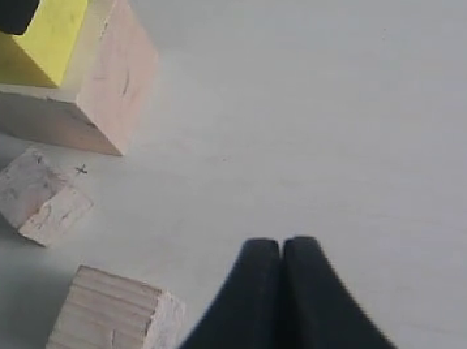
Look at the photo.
A grasp on the smallest cube at 35,197 requires a jaw opening of about 5.2 cm.
The distance from the camera to the big pale block at 90,113 comes out to 37.6 cm.
Looking through the camera, the small block at 114,344 is about 32.8 cm away.
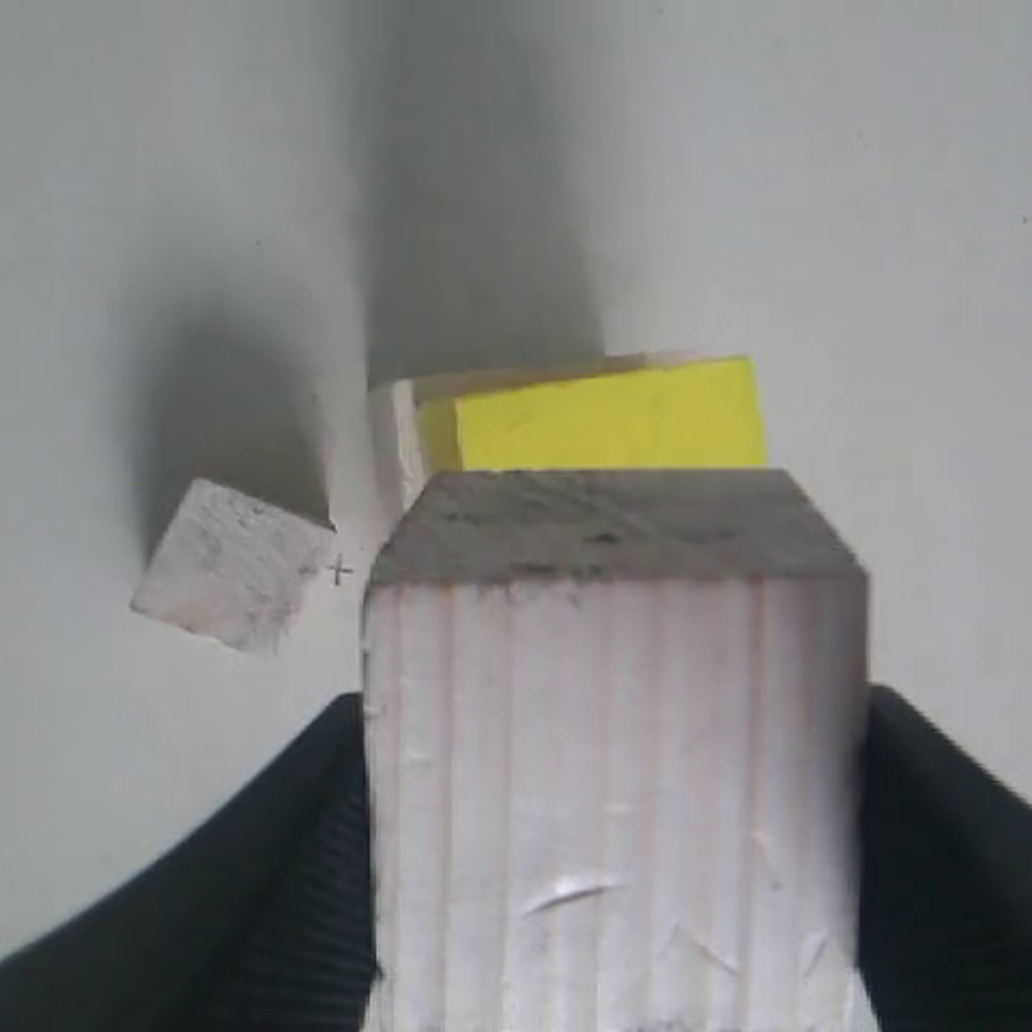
The distance from the camera to the smallest cube comes out to 27.8 cm.
